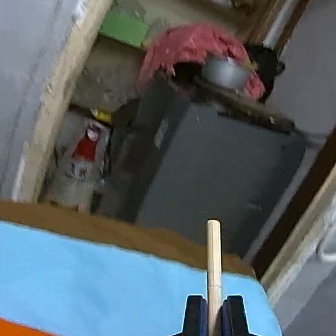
How far does the camera sit from the surface at x=218, y=97? (Unit: m)
=> The camera is 1.30 m from the surface at x=218, y=97.
Measure the wooden chopstick located at x=214, y=264 to the surface at x=174, y=142, straight line. (Unit: m)
=> Around 1.03 m, point to point.
Along the viewing direction, how far away is the wooden chopstick located at x=214, y=264? (Unit: m)
=> Roughly 0.13 m.
Hey, which is nearer the camera, the surface at x=148, y=58 or the surface at x=174, y=142?
=> The surface at x=174, y=142 sits closer.
